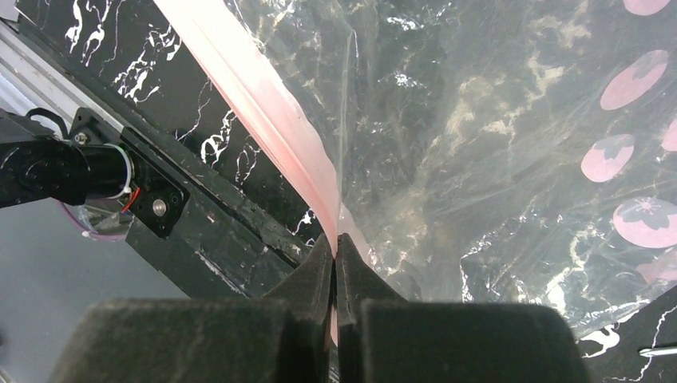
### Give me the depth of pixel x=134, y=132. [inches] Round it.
16in

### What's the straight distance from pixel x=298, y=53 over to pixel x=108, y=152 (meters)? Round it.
0.24m

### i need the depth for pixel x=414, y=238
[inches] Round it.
12in

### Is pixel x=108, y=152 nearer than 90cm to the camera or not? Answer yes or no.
yes

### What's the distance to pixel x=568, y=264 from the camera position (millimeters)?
273mm

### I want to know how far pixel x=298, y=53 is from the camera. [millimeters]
330mm

